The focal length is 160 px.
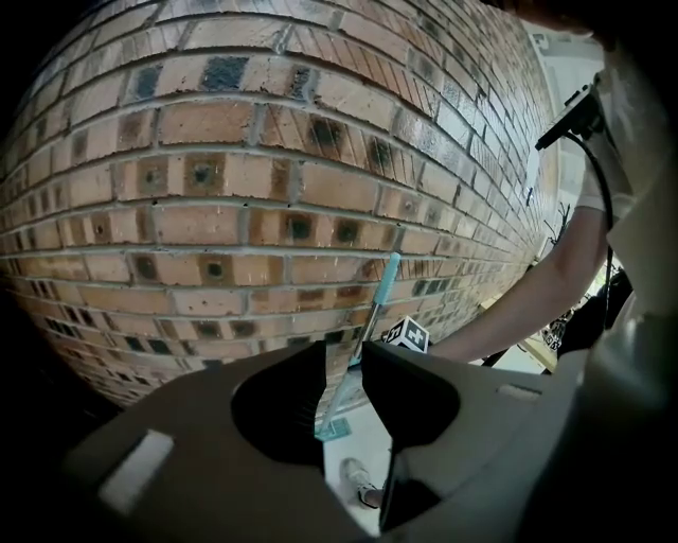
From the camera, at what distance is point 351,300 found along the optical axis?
1.022 ft

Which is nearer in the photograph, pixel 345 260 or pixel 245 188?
pixel 245 188

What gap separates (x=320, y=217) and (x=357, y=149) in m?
0.10

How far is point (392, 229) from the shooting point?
26.4cm

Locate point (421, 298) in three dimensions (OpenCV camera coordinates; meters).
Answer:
(0.227, 0.089, 0.422)

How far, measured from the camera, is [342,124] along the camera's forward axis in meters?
0.16

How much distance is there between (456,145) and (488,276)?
2.382 feet

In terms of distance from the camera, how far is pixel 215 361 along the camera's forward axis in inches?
10.16

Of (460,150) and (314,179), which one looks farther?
(460,150)

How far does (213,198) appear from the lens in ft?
0.48

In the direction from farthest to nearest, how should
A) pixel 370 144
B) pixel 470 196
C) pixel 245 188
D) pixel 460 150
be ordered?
pixel 470 196
pixel 460 150
pixel 370 144
pixel 245 188

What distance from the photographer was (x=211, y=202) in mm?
147

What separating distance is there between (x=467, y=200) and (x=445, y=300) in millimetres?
354

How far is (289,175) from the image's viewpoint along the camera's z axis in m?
0.17

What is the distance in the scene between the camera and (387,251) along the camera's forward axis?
0.933 feet

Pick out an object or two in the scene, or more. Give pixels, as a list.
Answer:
- pale shoe (363, 486)

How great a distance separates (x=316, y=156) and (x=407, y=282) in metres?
0.31

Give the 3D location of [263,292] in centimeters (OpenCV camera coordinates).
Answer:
(-12.0, 3.8, 23.0)
